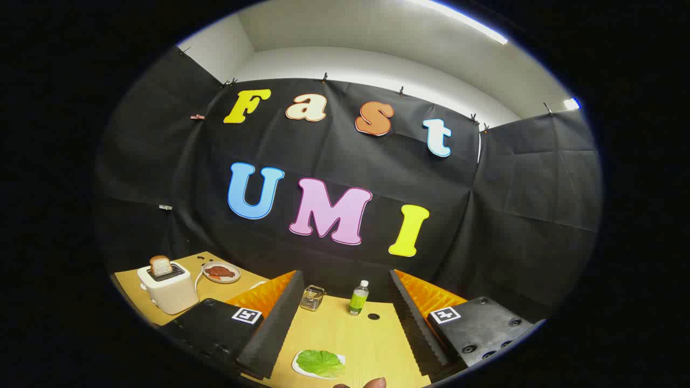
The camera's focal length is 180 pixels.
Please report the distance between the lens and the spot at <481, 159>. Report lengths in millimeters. 809 mm from the camera.
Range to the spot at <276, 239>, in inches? Around 32.2 in.
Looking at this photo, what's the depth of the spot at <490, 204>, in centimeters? Estimated at 70.2 cm.
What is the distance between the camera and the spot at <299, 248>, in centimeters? Maybe 81.5 cm.
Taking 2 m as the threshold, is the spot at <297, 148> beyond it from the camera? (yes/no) no
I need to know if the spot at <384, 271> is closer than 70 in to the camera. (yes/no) yes
